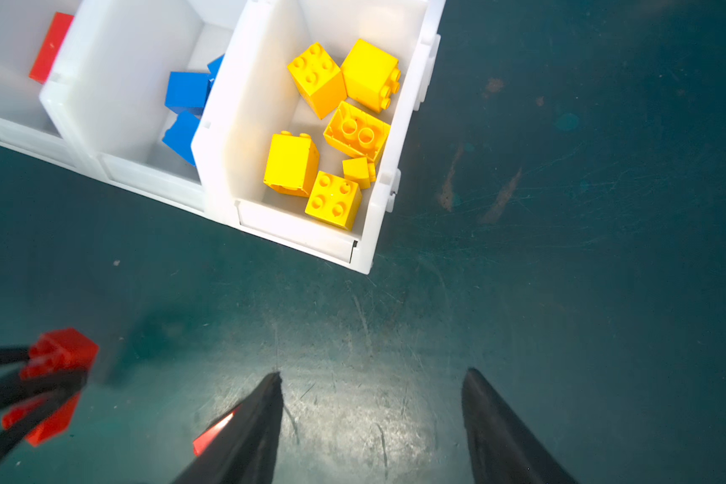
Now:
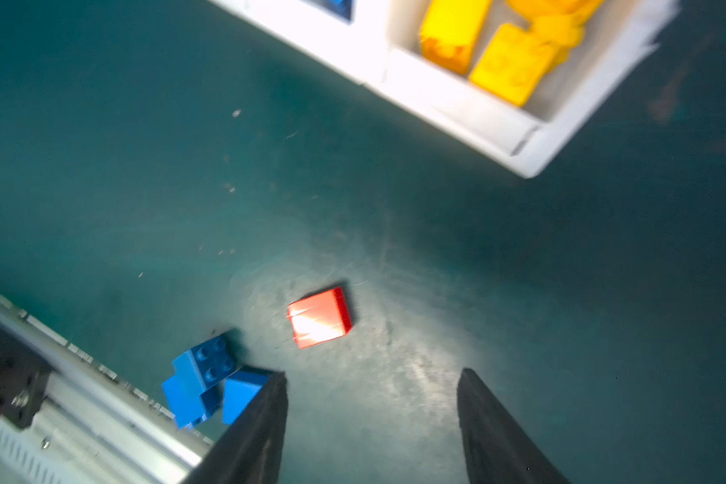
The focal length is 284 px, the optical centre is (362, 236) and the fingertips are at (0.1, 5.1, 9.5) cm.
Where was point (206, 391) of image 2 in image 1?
out of view
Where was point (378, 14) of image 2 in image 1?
[219, 180]
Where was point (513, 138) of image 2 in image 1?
[345, 250]
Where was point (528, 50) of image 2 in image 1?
[339, 188]
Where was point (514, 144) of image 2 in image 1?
[348, 255]
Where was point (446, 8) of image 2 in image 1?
[278, 163]
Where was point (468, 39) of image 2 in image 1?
[300, 183]
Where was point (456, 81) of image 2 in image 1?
[294, 217]
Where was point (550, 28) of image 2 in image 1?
[352, 169]
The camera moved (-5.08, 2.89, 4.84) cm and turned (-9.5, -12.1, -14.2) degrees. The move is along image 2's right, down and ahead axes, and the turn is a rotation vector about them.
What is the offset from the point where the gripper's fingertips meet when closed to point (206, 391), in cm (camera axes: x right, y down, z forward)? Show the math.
In image 1: out of view, so can't triangulate
Depth ≈ 23.4 cm
Right of the camera ≈ -12.9 cm
Down from the camera ≈ 11.9 cm
Offset = (right, down, depth) - fingertips = (-12.9, 11.9, 23.4) - (0.1, 5.1, 9.5) = (-13.0, 6.8, 13.9) cm
Between the fingers? no
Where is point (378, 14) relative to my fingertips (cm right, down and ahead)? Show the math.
In image 1: (219, 180)
Lens distortion: small, but non-square pixels can throw off triangulation
Depth ≈ 15.5 cm
Right of the camera ≈ 0.9 cm
Down from the camera ≈ -11.3 cm
Offset = (right, down, depth) - fingertips = (0.9, -11.3, 15.5) - (0.1, 5.1, 9.5) = (0.8, -16.4, 6.0) cm
Between the fingers? no
